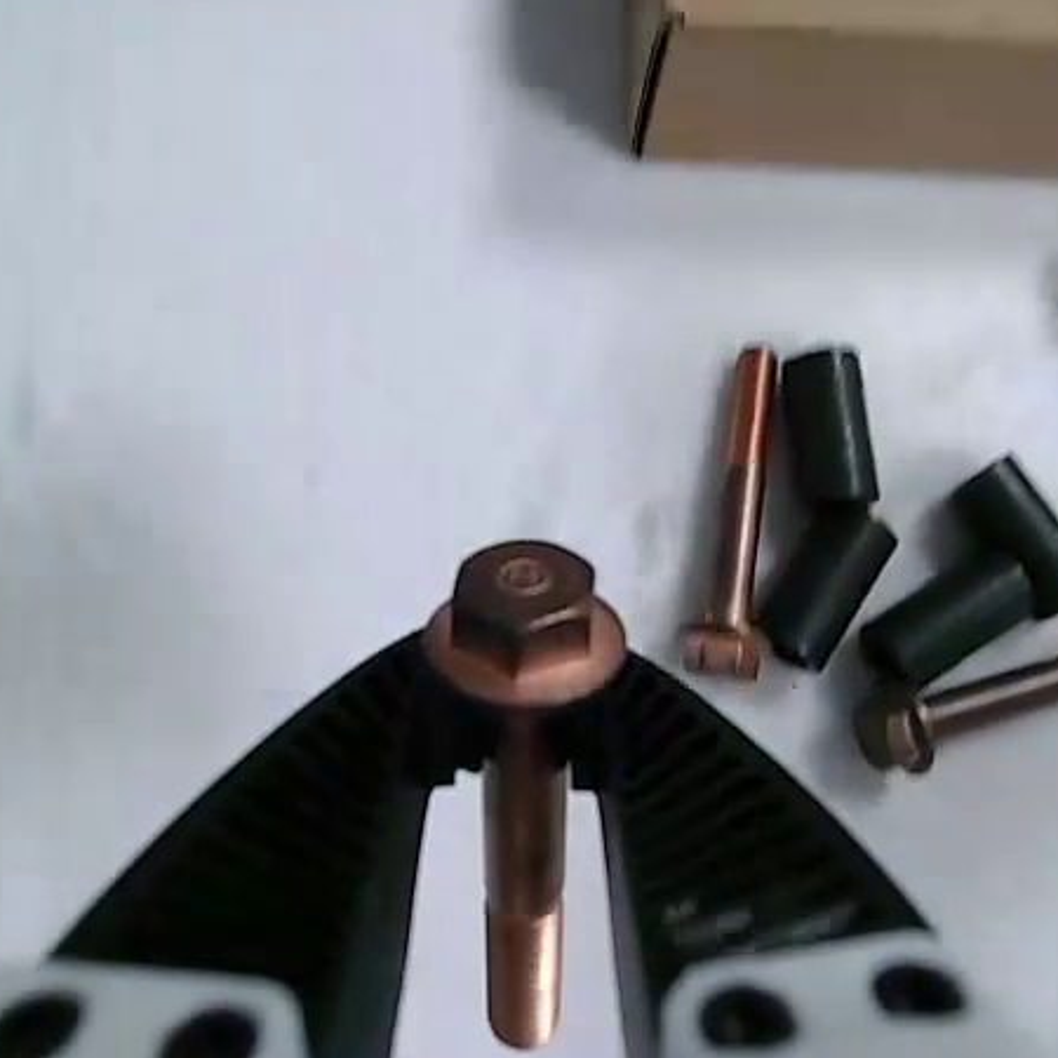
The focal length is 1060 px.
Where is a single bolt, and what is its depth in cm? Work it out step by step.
Position in the image: (732, 516)
Opposite edges: (719, 673), (765, 347)
Apparent size = √((765 − 719)² + (673 − 347)²) = 329 px
Physical size ≈ 7.6 cm
Distance from the camera = focal length × physical size / apparent size = 1060 × 7.6 / 329 = 24.5 cm
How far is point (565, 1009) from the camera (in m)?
0.217
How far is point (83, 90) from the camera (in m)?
0.254
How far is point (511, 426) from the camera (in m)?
0.244
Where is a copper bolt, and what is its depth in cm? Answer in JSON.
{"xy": [518, 854], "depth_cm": 12.9}
